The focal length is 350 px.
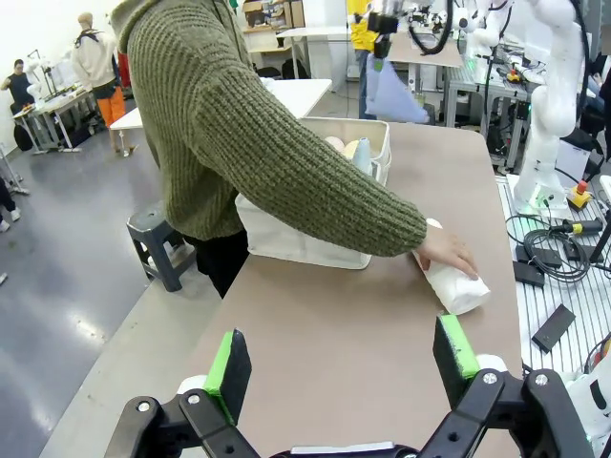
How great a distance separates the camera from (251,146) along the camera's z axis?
0.440m

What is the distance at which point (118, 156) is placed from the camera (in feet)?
10.466

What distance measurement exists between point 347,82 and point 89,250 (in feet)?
11.891

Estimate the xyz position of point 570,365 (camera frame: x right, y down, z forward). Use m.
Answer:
(0.670, 0.319, 0.623)

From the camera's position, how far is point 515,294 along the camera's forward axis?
2.177 ft

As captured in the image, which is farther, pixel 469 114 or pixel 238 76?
pixel 469 114

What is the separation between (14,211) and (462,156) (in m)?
3.556

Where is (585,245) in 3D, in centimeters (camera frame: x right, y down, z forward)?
(95.2, 3.1, 86.8)

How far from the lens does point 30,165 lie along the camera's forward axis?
331.6 centimetres

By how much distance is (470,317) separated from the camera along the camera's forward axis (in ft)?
2.053

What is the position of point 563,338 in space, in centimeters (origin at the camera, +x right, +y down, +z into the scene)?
(68.7, 26.4, 68.4)

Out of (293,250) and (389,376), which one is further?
(293,250)

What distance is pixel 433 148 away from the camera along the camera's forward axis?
1.148 metres

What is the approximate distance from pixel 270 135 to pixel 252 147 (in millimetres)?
29

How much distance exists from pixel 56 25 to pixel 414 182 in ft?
17.348

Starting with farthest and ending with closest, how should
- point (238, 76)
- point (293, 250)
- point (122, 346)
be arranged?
point (122, 346), point (293, 250), point (238, 76)

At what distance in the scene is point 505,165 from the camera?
2358mm

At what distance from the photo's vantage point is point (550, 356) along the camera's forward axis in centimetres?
65.6

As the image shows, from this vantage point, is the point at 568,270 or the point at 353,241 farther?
the point at 568,270

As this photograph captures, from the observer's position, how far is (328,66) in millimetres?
3941

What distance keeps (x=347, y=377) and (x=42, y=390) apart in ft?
5.487

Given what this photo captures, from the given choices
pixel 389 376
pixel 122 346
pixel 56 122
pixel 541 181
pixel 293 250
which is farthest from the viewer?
pixel 56 122

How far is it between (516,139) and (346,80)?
2.533m
